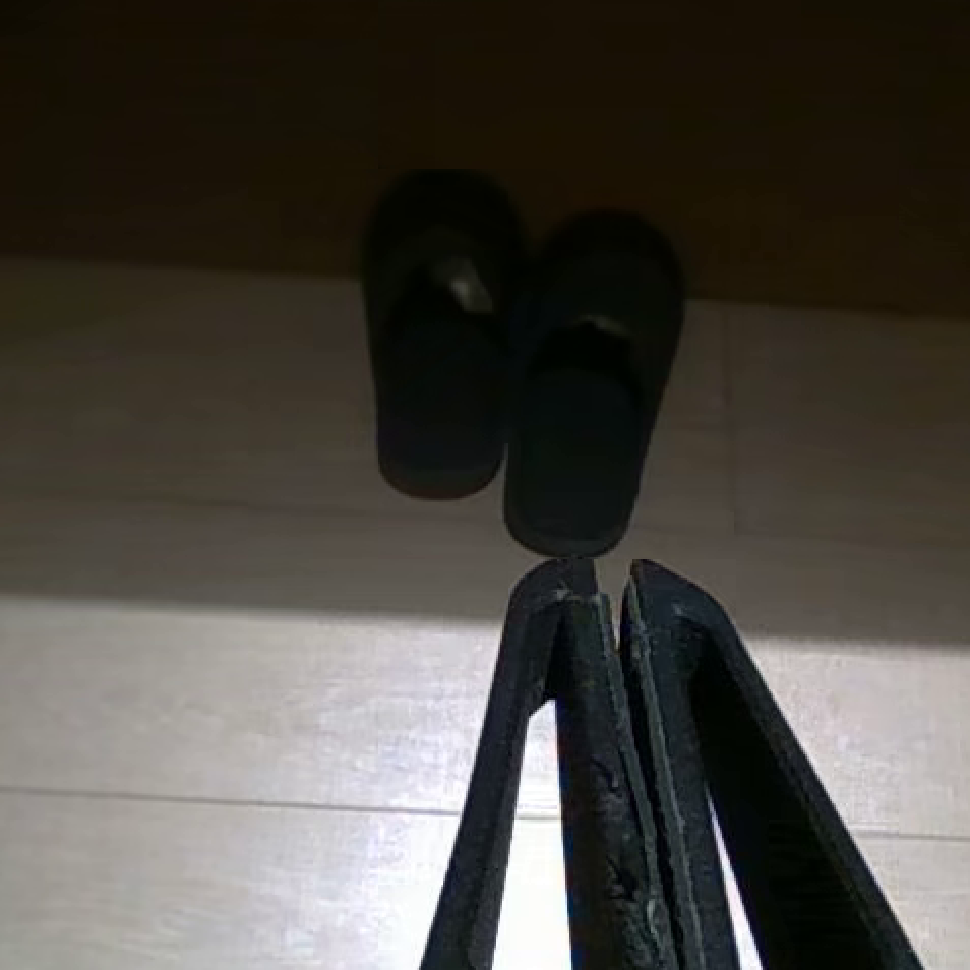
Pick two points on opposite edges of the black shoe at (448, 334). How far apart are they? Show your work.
Physical size ~ 9.5 cm
Opposite edges: (368, 328), (510, 339)
Size in pixels = sqrt((510 - 368)**2 + (339 - 328)**2) = 142 px
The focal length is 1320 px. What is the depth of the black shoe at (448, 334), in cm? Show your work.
Distance from the camera = focal length * physical size / size in pixels = 1320 * 9.5 / 142 = 88.3 cm
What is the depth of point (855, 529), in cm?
83.3
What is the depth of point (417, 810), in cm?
73.3
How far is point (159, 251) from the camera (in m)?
0.90
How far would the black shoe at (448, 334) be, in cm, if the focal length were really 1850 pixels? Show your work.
Distance from the camera = focal length * physical size / size in pixels = 1850 * 9.5 / 142 = 123.8 cm
